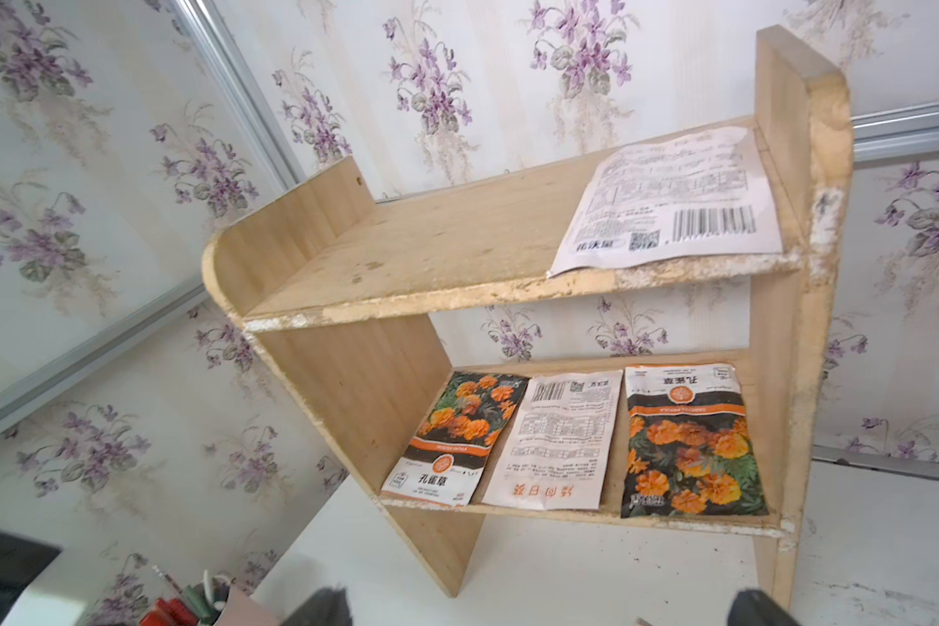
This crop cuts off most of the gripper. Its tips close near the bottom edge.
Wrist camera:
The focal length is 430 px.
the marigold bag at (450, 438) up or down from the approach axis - down
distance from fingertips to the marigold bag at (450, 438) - 398 mm
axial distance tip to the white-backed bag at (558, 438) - 298 mm
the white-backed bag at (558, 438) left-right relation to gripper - right
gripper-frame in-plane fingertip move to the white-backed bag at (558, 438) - right 25 mm, down 166 mm
